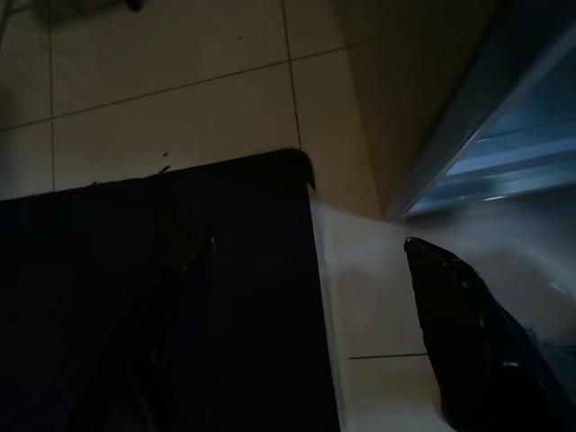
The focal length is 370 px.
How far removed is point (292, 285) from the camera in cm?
64.6

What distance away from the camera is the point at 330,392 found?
610 mm

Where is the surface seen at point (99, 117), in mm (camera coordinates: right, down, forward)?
(-436, -226, 824)

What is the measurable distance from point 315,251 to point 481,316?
578 mm

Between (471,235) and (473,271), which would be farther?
(471,235)

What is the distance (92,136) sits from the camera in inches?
32.29

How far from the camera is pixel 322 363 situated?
61.9 centimetres

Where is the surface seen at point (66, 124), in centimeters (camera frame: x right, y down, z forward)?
(-52.3, -21.5, 84.1)

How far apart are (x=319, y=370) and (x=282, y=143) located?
1.367ft

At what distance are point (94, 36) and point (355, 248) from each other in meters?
0.785

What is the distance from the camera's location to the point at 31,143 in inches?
33.22

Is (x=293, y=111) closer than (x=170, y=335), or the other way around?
(x=170, y=335)

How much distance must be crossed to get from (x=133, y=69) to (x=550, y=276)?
2.988ft

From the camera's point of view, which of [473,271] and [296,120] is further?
[296,120]

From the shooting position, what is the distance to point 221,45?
2.603ft

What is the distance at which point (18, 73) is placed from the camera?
89.5 cm

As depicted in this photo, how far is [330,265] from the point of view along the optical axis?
2.098 ft
